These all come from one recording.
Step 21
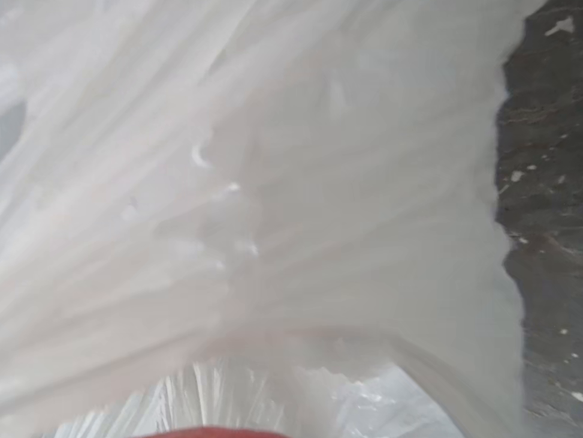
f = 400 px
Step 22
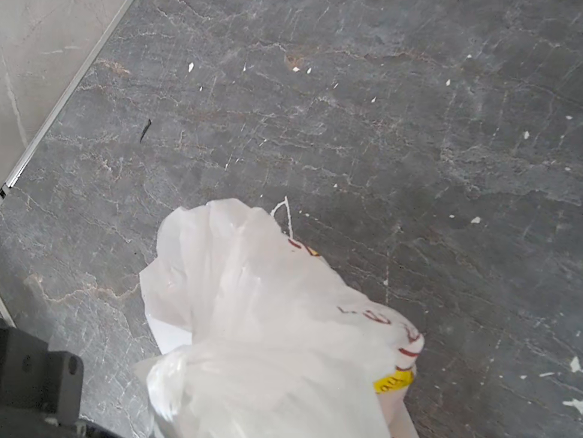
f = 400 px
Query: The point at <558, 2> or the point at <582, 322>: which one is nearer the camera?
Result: the point at <582, 322>
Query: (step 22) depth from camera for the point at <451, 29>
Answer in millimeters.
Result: 402 mm
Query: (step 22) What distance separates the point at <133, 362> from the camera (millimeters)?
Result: 391 mm
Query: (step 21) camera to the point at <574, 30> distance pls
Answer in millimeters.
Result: 258 mm
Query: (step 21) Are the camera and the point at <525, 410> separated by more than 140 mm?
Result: yes
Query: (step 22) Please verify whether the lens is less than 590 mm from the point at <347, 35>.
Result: yes
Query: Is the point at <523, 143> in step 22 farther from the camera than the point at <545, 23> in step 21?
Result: yes
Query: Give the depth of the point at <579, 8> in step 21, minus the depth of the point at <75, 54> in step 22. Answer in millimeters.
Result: -312 mm
